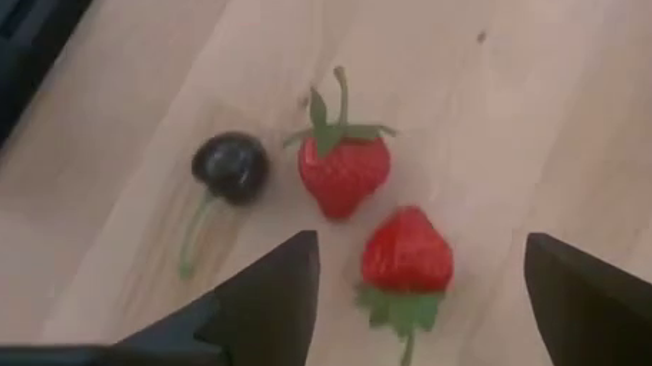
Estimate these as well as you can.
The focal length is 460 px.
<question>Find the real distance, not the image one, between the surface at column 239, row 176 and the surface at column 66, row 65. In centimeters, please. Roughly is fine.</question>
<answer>9 cm</answer>
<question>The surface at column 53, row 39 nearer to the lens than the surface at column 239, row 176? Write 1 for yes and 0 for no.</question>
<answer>0</answer>
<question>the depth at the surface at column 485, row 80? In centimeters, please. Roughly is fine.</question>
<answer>18 cm</answer>
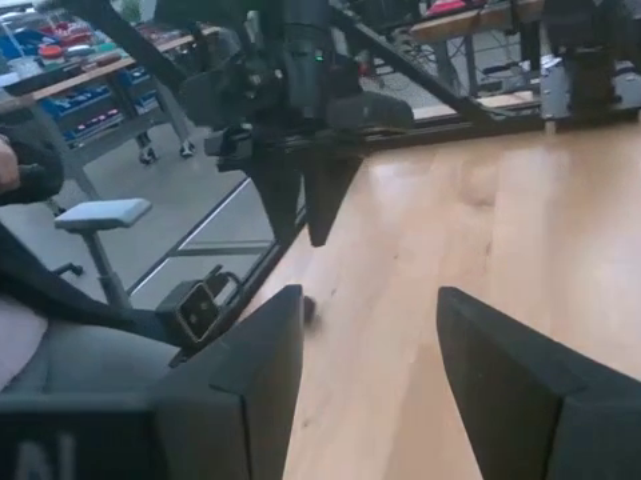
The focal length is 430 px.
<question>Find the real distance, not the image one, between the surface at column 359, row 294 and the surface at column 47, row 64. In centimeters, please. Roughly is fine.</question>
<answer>454 cm</answer>
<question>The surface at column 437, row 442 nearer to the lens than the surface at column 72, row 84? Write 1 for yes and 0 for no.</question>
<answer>1</answer>
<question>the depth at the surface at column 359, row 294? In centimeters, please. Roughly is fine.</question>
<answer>42 cm</answer>
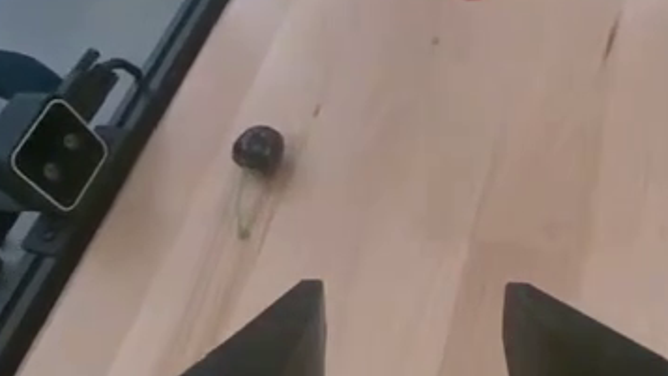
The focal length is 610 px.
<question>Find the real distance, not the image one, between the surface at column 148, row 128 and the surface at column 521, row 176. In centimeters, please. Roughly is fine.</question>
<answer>21 cm</answer>
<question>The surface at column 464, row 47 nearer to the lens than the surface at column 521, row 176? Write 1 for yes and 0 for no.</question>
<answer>0</answer>
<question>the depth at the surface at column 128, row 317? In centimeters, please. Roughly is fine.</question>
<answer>28 cm</answer>
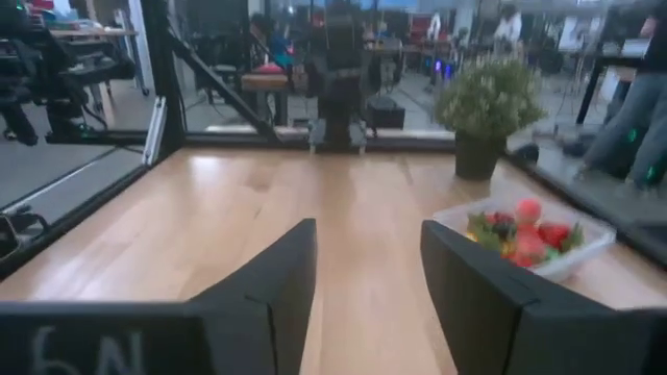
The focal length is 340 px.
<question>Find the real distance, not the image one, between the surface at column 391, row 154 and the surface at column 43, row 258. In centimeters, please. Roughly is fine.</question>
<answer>61 cm</answer>
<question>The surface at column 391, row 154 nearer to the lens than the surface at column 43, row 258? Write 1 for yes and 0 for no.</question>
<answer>0</answer>
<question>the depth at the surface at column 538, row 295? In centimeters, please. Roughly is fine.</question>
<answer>6 cm</answer>
